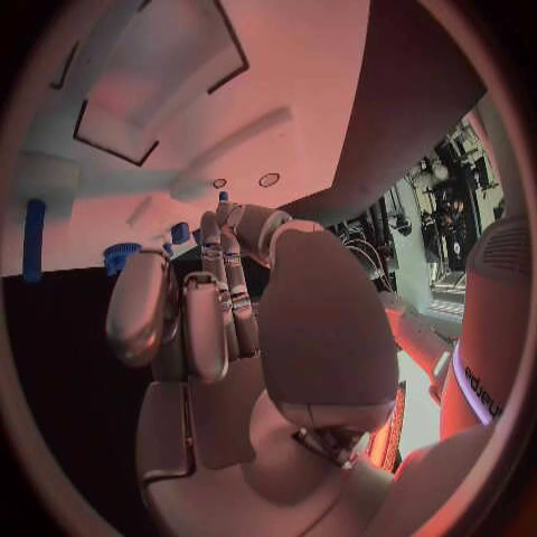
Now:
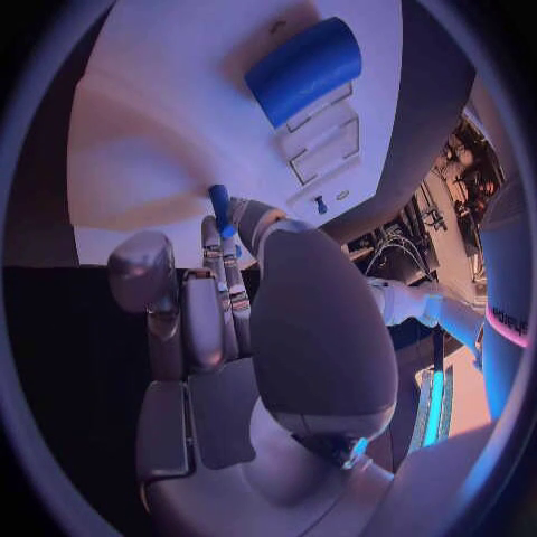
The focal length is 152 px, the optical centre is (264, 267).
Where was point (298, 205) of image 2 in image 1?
[188, 194]
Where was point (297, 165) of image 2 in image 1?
[101, 137]
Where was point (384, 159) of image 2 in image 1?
[345, 130]
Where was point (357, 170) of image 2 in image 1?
[289, 139]
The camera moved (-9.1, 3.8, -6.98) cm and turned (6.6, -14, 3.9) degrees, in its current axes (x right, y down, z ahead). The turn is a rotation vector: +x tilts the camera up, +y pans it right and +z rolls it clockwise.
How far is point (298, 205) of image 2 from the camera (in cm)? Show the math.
Same point in image 1: (188, 194)
Lens distortion: too large to triangulate
Depth by eye: about 21.5 cm
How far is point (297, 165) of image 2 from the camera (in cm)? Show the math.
Same point in image 1: (101, 137)
Lens distortion: too large to triangulate
Depth by eye: about 12.2 cm
